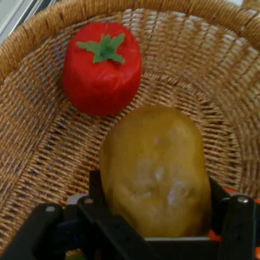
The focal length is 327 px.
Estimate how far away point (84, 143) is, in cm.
29.7
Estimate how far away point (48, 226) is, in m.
0.12
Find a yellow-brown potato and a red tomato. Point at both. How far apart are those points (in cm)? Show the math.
Yellow-brown potato: pixel (157, 168), depth: about 14.1 cm
Red tomato: pixel (100, 71), depth: about 25.6 cm
Difference across the image: about 6.6 cm
Depth difference = 25.6 - 14.1 = 11.5 cm
Total distance = sqrt(difference across the image^2 + depth difference^2) = sqrt(6.6^2 + 11.5^2) = 13.3 cm
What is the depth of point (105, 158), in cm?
16.5
